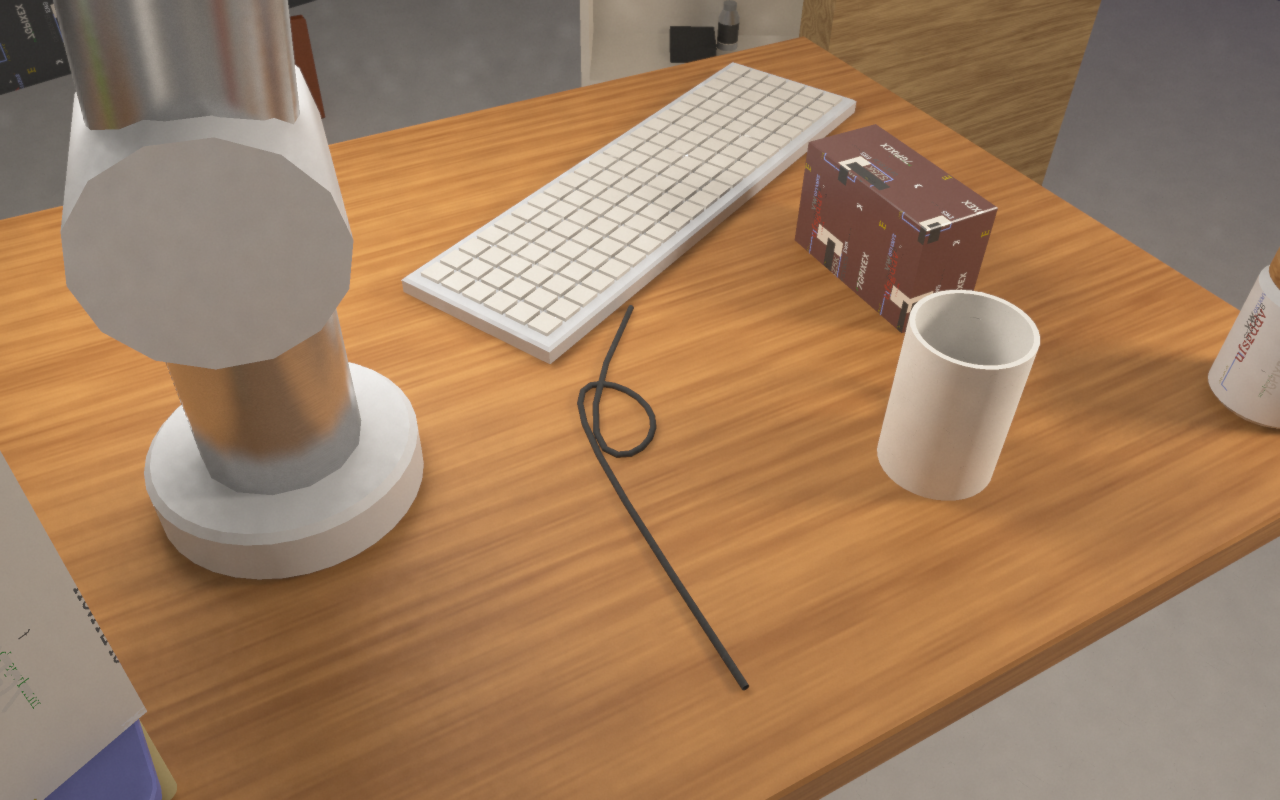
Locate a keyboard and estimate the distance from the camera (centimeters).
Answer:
[626, 211], 77.0 centimeters

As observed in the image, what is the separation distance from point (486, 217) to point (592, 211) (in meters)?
0.085

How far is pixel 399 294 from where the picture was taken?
0.717 m

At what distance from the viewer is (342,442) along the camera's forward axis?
0.541 metres

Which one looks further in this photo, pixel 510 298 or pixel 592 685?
pixel 510 298

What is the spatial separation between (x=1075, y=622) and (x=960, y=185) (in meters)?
0.298

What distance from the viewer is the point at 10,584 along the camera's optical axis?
29.7 cm

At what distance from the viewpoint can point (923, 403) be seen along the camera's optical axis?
548 millimetres

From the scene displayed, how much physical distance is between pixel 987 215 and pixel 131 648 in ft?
1.804

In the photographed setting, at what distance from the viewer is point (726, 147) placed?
0.844 m

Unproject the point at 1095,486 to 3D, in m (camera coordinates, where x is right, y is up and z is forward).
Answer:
(0.262, -0.050, 0.595)

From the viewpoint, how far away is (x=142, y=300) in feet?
1.366

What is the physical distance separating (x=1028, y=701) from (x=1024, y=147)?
1.289m

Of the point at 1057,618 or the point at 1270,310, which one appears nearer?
the point at 1057,618

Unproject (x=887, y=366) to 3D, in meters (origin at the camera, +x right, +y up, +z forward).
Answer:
(0.161, 0.022, 0.670)

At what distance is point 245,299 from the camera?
43.2 centimetres

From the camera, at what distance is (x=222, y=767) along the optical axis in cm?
45.8

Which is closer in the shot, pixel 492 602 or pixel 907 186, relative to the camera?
pixel 492 602
